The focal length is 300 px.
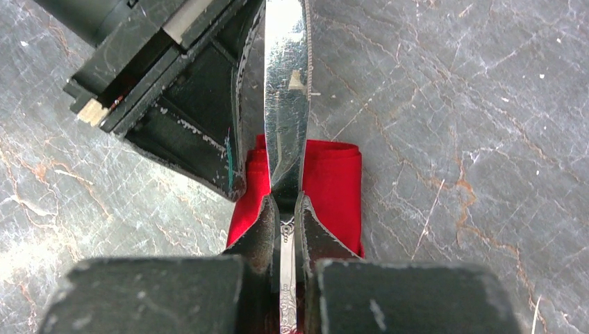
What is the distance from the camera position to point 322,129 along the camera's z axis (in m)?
0.207

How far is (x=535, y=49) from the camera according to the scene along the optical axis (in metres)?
0.196

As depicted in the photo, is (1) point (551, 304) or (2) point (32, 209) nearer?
(1) point (551, 304)

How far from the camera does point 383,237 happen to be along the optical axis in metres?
0.195

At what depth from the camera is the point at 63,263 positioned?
21.9 centimetres

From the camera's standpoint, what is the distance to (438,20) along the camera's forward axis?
205 millimetres

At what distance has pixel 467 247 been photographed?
189 millimetres

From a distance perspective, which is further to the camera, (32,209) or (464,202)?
(32,209)

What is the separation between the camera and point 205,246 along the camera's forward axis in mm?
208

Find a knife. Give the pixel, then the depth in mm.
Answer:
(285, 97), 96 mm

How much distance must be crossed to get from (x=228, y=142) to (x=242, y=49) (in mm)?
50

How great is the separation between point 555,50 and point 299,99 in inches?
8.02

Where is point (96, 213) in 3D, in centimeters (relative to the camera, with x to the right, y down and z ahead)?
(-14.5, 3.4, 21.9)

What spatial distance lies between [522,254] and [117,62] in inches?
9.42

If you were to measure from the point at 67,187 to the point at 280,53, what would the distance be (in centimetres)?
21.9

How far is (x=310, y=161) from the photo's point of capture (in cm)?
16.4

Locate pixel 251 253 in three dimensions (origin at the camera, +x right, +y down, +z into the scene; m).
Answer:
(-0.011, 0.023, 0.079)
